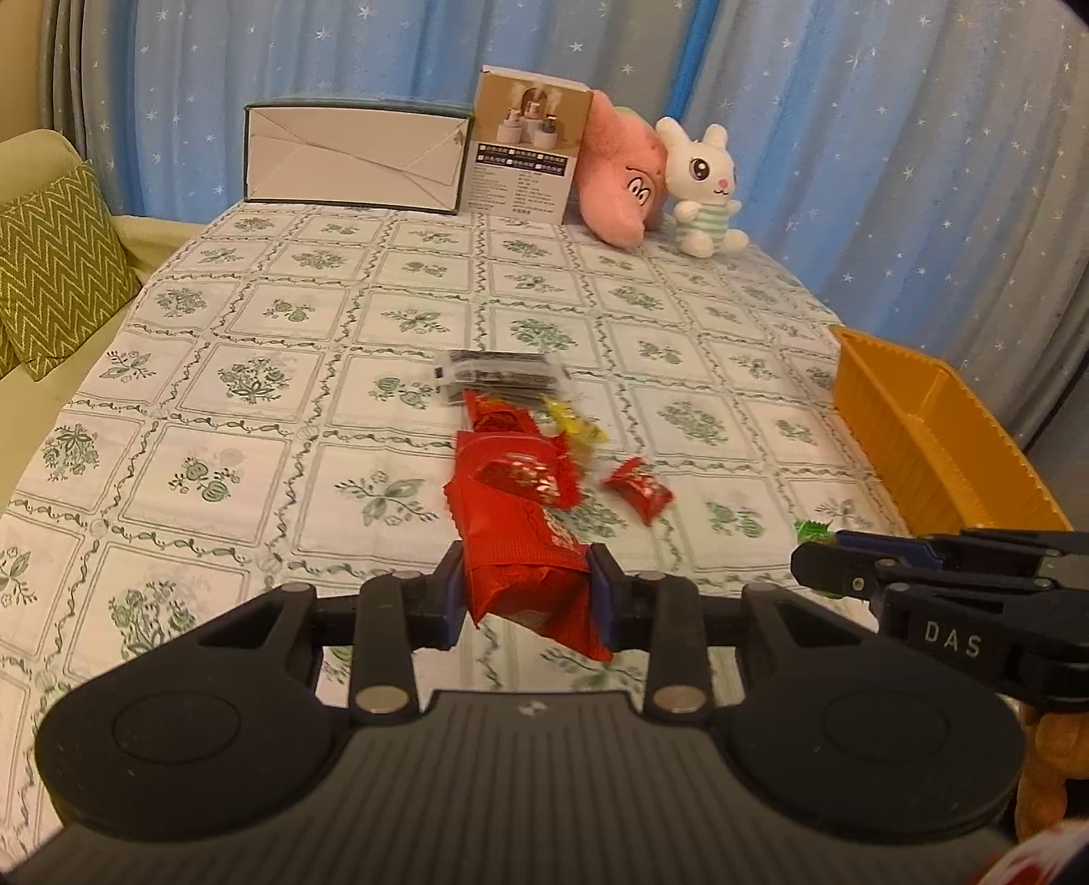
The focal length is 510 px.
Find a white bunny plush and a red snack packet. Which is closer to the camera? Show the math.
White bunny plush: pixel (701, 176), depth ≈ 55.8 cm
Red snack packet: pixel (633, 480), depth ≈ 27.4 cm
Compare the depths: 27.4 < 55.8
Answer: red snack packet
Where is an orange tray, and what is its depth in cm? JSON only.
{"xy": [928, 407], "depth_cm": 44.4}
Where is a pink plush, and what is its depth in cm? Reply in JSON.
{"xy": [621, 158], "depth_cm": 57.6}
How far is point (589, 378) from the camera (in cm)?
36.9
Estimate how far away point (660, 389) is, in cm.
37.5
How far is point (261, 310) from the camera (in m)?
0.349
